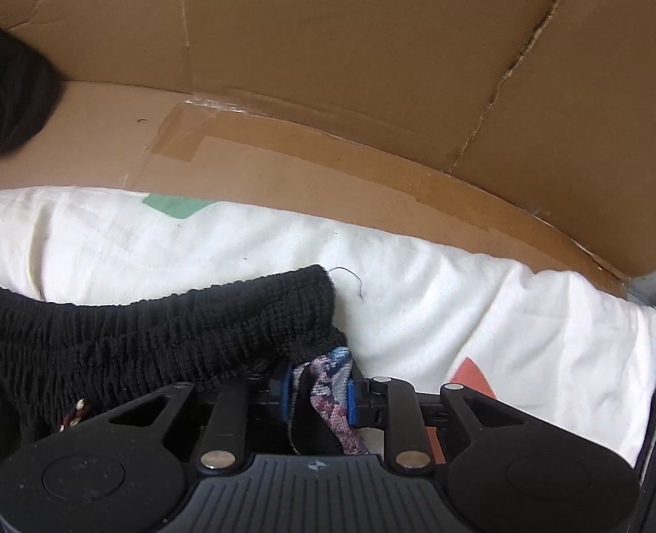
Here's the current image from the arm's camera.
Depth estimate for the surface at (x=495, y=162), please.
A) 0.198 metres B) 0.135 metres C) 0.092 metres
A
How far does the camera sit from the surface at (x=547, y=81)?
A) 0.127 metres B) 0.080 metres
A
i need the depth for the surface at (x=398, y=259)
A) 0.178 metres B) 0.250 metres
A
